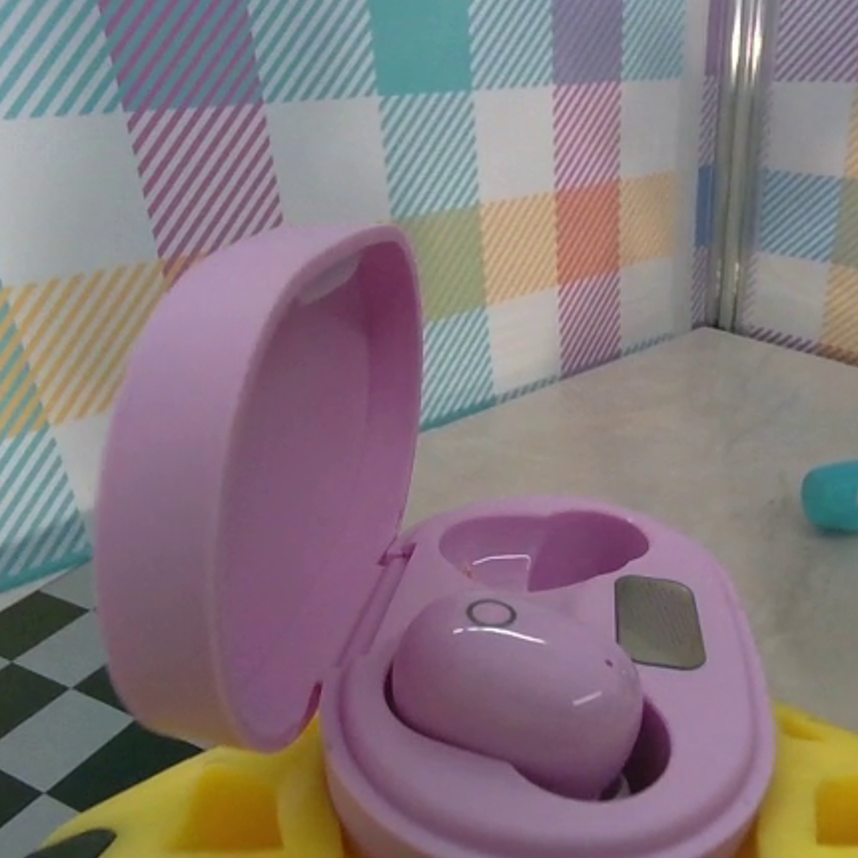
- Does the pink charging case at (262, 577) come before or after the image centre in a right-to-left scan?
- After.
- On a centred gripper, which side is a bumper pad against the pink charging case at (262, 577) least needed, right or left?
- Right.
